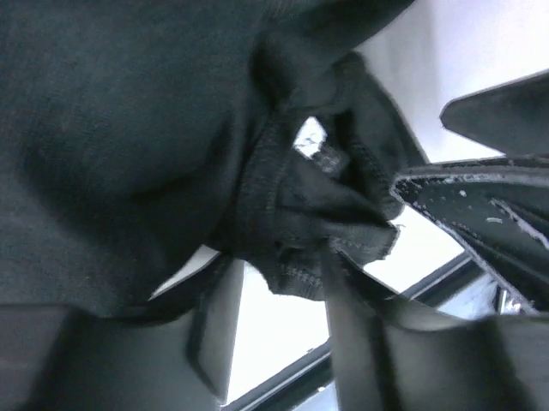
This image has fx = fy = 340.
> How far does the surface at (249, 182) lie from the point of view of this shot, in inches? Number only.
4.7
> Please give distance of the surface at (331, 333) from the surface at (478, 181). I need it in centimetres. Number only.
6.8
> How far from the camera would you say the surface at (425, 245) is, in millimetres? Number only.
223
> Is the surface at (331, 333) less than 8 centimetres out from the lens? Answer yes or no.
no
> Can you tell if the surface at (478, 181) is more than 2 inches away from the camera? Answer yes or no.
yes
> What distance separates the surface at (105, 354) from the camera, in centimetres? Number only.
4.2
